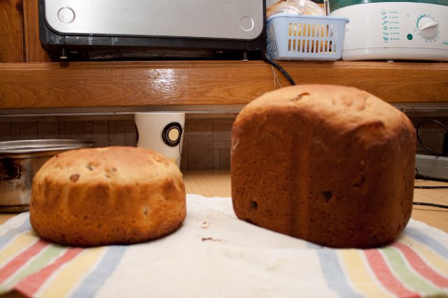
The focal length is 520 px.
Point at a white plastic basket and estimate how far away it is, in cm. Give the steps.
Location: (305, 37)
Endpoints: (267, 38), (343, 36)
Size in the image = √((343 − 267)² + (38 − 36)²) = 76 px
Physical size ≈ 14.0 cm
Depth = focal length × physical size / size in the image = 520 × 14.0 / 76 = 95.8 cm
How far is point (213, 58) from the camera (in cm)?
98.5
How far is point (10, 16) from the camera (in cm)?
100.9
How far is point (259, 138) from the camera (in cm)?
65.9
